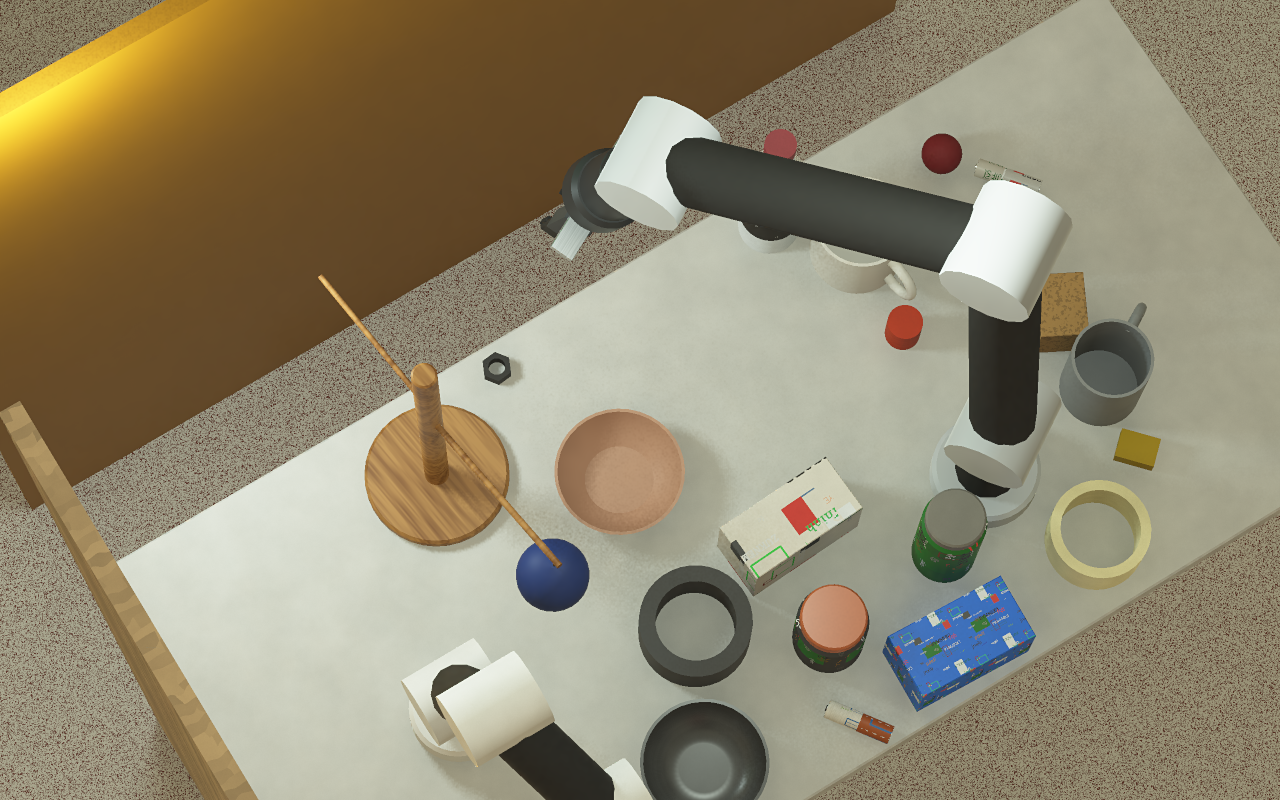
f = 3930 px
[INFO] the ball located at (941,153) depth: 3.8 meters
